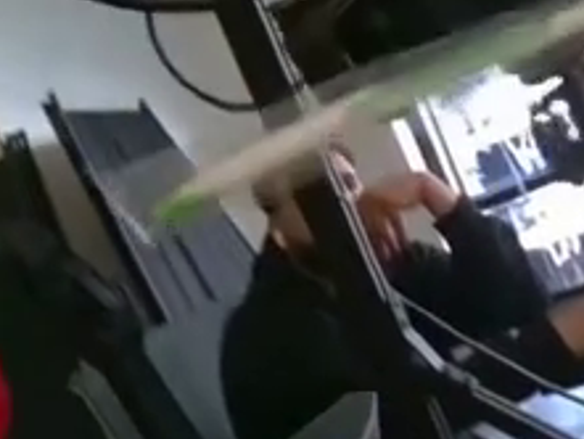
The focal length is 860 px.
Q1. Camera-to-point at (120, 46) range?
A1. 11.6 feet

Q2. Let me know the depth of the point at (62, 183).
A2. 9.7 feet

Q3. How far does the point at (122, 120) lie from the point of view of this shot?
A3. 10.5 feet

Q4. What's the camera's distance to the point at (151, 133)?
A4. 11.0 feet

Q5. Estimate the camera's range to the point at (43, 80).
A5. 10.5 feet

